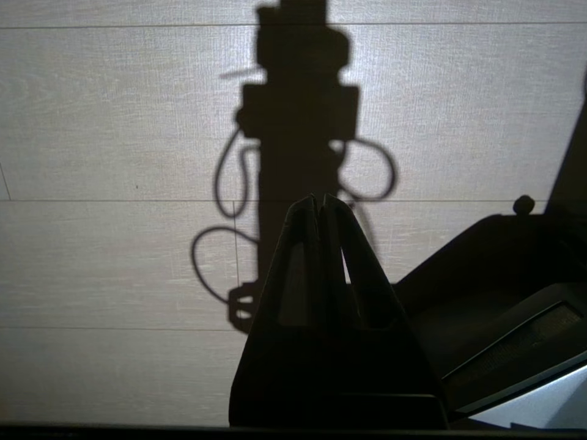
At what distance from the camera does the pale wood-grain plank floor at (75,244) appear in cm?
~51.2 centimeters
